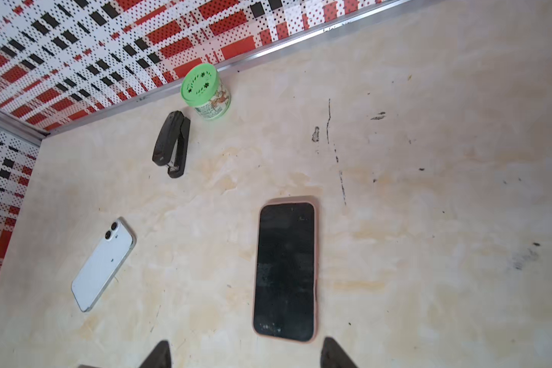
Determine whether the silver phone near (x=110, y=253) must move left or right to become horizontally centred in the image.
right
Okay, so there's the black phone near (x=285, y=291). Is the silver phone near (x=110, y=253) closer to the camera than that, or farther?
farther
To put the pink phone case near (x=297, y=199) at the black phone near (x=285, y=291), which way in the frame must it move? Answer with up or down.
down
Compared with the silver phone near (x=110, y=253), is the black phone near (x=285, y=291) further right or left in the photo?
right
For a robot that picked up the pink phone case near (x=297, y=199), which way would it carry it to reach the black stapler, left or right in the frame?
left
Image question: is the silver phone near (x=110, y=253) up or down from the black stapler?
down
